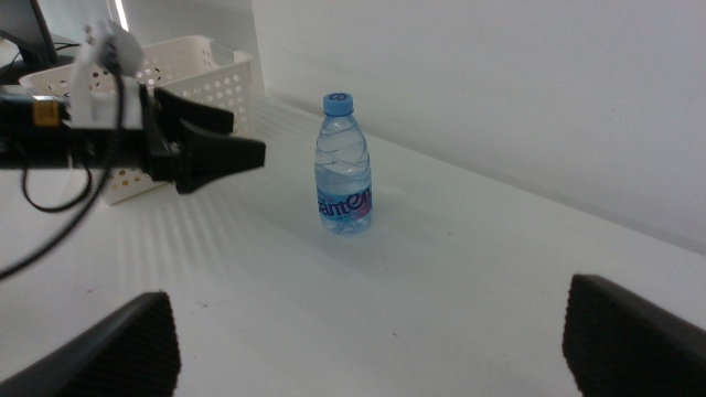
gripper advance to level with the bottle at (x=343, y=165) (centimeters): 42
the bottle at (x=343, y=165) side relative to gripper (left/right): left
